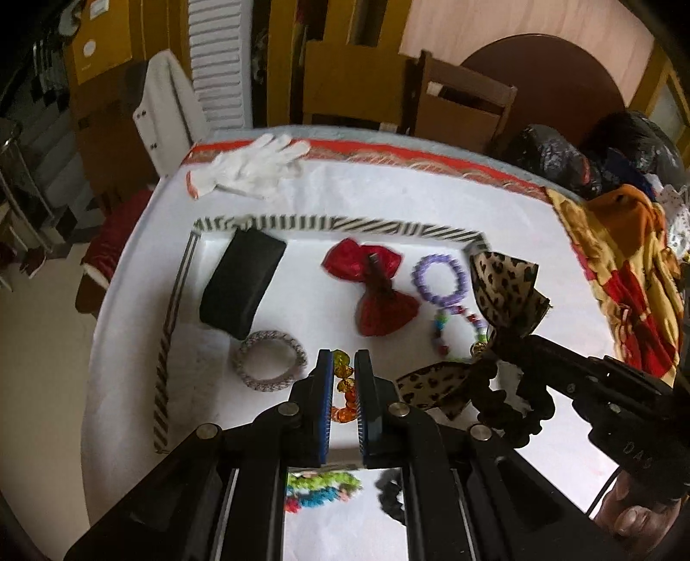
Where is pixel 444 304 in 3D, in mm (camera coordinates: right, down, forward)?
(104, 16, 268)

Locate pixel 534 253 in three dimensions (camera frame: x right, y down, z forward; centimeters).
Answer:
(30.9, -5.9, 35.3)

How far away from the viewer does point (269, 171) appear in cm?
33.8

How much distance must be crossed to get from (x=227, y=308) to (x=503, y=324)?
0.698ft

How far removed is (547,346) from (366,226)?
20.8 centimetres

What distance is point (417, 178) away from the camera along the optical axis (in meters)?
0.389

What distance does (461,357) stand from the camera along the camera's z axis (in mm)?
244

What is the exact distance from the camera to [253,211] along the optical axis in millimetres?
303

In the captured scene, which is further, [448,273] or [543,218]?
[543,218]

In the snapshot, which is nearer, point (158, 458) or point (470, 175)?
point (158, 458)

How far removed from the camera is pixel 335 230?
0.907ft

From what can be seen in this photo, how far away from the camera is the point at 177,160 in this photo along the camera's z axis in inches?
25.52

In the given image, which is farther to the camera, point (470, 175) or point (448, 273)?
point (470, 175)

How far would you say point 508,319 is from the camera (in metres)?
0.150

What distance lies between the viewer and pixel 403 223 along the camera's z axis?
274mm

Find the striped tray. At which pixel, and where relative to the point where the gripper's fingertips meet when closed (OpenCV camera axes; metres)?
[302,225], offset (-0.045, -0.102, 0.137)

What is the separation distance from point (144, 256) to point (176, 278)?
0.107 meters

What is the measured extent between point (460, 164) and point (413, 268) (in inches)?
12.30
